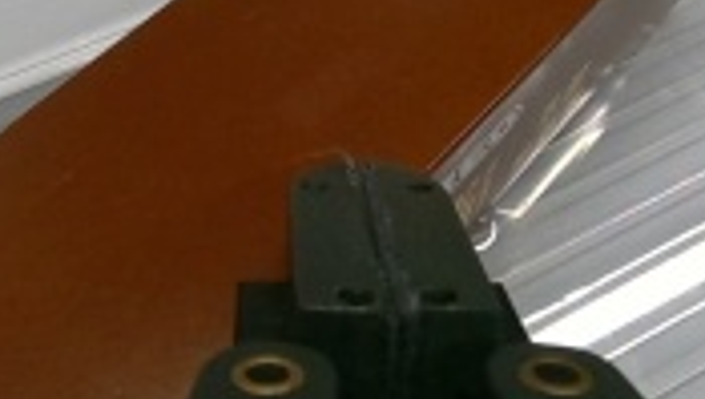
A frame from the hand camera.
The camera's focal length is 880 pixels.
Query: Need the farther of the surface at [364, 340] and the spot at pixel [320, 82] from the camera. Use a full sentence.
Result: As for the surface at [364, 340] and the spot at pixel [320, 82], the farther away is the spot at pixel [320, 82].
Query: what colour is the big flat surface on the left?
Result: it's a reddish brown.
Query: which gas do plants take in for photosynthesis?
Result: carbon dioxide
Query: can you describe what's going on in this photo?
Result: a dark gripper is held over a smooth, flat surface, with its jaws looking shut. on the right there's something shiny and see-through, like clear plastic, next to a silvery ridged area. a bit of something pale shows in the top left corner.
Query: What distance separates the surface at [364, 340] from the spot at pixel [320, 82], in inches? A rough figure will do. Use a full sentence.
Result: The segment joining the surface at [364, 340] and the spot at pixel [320, 82] has a length of 2 in.
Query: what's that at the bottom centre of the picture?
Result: a dark robot gripper
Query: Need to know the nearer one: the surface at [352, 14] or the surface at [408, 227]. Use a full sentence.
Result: When the surface at [352, 14] and the surface at [408, 227] are compared by distance to the camera, the closer is the surface at [408, 227].
